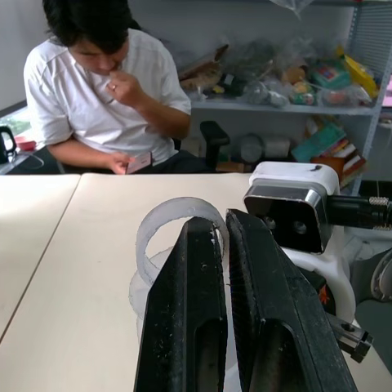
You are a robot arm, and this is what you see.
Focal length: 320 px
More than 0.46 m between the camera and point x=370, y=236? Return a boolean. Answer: false
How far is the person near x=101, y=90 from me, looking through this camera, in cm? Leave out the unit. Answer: 96.3
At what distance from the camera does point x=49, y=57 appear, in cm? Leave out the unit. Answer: 89.1
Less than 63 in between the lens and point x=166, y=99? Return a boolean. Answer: true
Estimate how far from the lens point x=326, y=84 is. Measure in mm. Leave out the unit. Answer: 1521
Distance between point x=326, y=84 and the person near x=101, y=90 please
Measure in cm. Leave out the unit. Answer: 107.2
